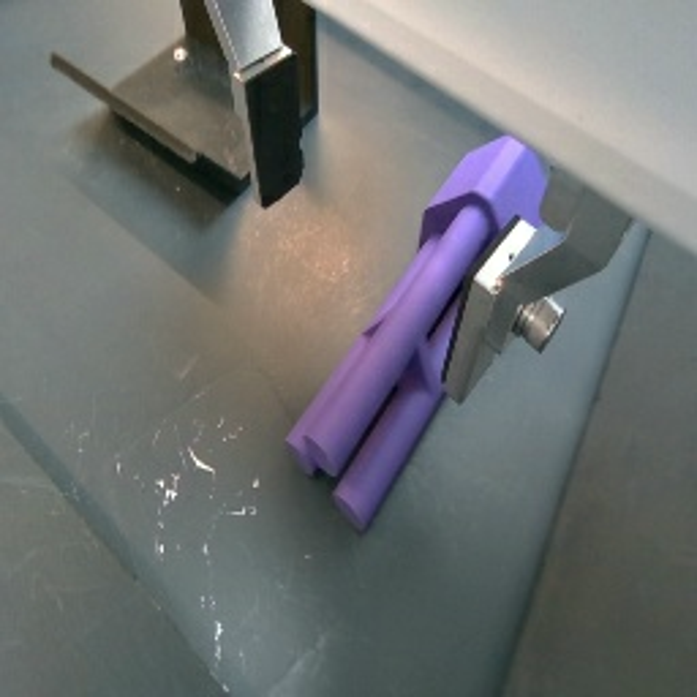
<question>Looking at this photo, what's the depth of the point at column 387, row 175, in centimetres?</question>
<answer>26.3 centimetres</answer>
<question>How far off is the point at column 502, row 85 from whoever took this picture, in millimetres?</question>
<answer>71 millimetres</answer>
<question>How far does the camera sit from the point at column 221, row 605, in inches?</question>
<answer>6.2 inches</answer>
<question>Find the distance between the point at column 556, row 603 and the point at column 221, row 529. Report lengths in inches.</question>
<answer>4.9 inches</answer>
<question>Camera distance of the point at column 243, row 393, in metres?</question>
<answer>0.196 metres</answer>
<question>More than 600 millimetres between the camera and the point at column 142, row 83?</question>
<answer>no</answer>
